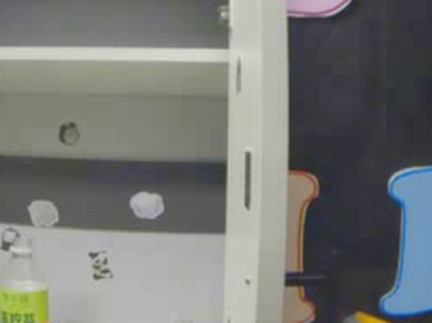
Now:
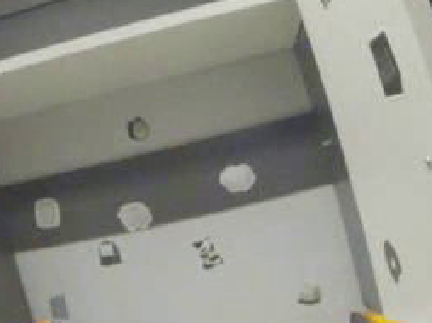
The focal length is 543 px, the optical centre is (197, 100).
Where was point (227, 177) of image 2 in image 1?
[137, 201]
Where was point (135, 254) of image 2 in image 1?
[34, 247]
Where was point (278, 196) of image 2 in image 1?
[178, 231]
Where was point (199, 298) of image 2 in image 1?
[83, 304]
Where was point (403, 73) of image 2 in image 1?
[249, 183]
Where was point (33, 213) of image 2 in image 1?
out of view
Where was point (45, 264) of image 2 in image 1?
out of view
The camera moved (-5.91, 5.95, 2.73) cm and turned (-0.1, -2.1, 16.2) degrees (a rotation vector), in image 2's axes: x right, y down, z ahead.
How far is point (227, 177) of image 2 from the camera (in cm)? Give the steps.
In image 1: (137, 201)
Lens distortion: too large to triangulate
Estimated depth ≈ 80.3 cm
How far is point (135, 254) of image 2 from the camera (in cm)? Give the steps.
In image 1: (34, 247)
Lens distortion: too large to triangulate
Estimated depth ≈ 79.9 cm
